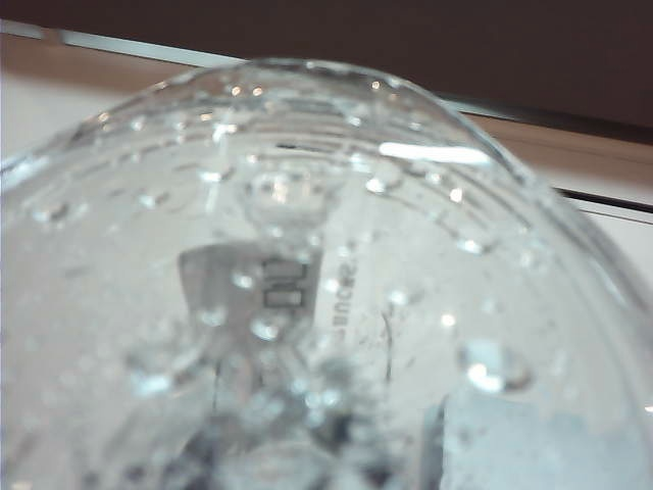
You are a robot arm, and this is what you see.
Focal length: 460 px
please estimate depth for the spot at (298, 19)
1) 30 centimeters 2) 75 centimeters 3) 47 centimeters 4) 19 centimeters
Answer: 3
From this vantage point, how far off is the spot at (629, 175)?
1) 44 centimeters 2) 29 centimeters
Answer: 1
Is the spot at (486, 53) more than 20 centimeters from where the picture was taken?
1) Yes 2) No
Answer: 1
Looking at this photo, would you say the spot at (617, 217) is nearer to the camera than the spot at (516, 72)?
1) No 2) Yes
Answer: 2
